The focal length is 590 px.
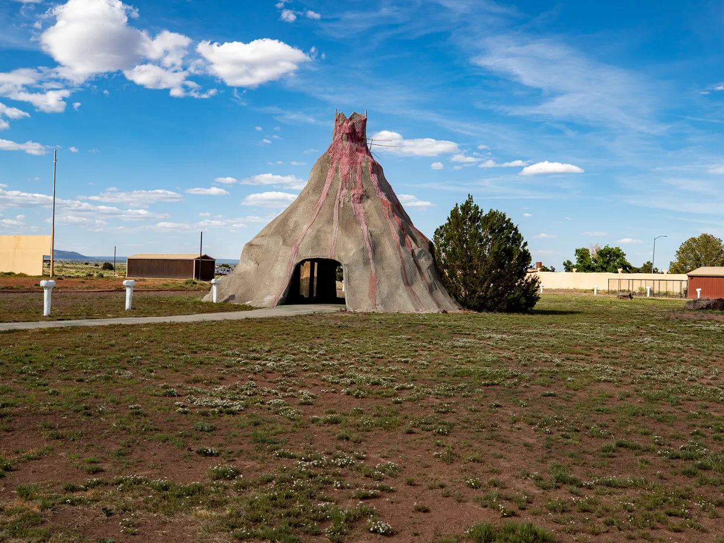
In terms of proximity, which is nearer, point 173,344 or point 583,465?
point 583,465

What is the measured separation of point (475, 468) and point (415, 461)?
775 mm

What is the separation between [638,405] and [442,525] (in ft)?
21.3

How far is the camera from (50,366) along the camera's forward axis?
38.3 feet

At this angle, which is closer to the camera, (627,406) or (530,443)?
(530,443)

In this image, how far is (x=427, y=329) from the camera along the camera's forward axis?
20.4 metres

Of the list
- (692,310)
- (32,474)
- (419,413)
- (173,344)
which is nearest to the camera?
(32,474)

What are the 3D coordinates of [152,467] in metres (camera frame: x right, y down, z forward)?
(-2.50, 2.34, 7.01)

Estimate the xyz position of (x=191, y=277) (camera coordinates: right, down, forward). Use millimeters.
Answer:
(-17278, 648, 59594)

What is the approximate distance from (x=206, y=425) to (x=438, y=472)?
353 centimetres

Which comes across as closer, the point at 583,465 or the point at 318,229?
the point at 583,465

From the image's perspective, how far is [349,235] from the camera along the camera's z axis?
27.9 metres

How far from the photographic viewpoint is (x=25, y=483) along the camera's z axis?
6.32 metres

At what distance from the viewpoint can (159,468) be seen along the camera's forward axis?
7.00 meters

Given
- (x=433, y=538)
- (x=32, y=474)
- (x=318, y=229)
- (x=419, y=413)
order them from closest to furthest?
(x=433, y=538)
(x=32, y=474)
(x=419, y=413)
(x=318, y=229)

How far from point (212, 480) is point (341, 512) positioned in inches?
66.9

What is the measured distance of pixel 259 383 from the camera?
458 inches

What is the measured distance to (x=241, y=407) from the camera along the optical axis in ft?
32.1

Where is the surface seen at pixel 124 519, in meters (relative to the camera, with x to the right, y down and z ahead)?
(-2.27, 2.37, 5.60)

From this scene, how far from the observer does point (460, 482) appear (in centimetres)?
692

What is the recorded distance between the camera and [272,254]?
28563mm

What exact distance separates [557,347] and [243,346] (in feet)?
29.6

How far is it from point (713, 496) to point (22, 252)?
6253 cm
